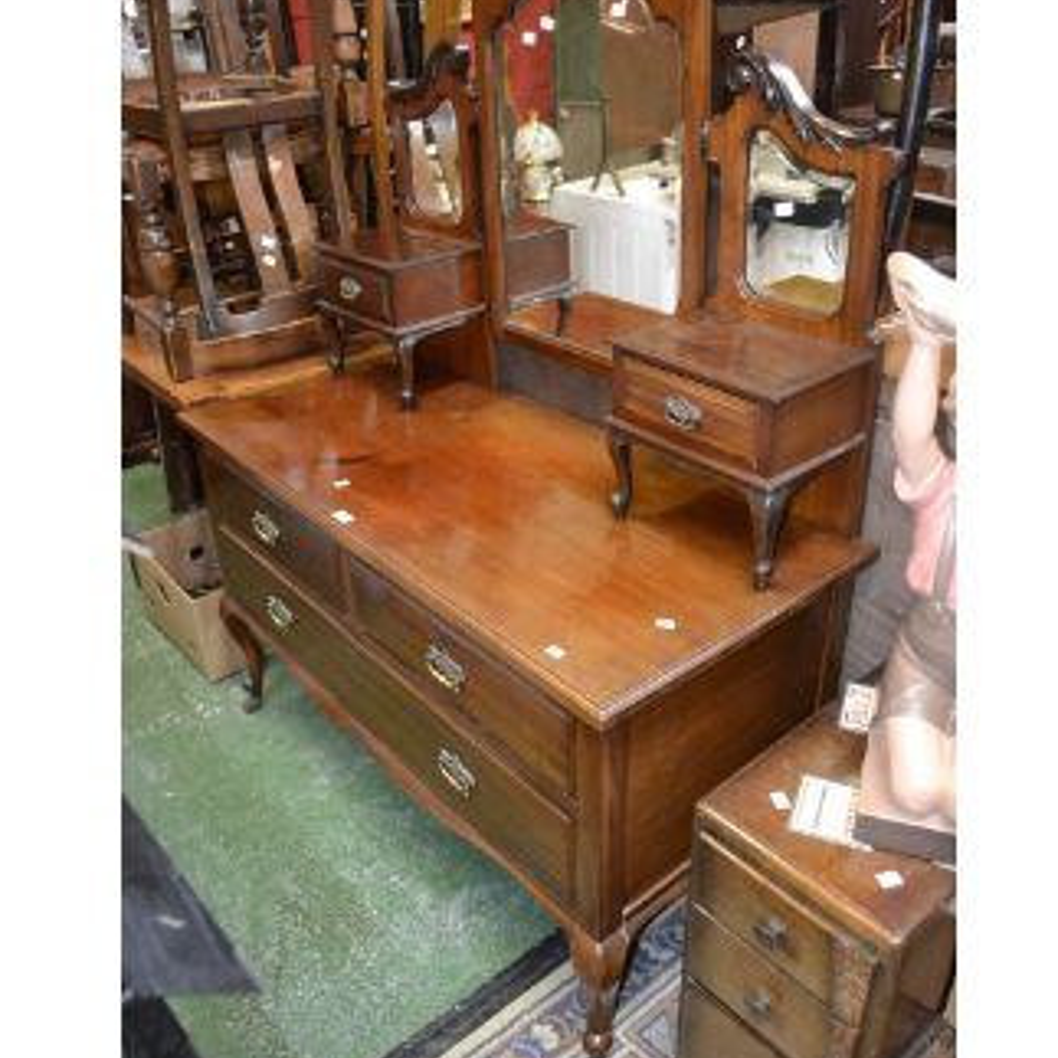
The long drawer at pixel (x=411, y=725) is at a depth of 204 cm.
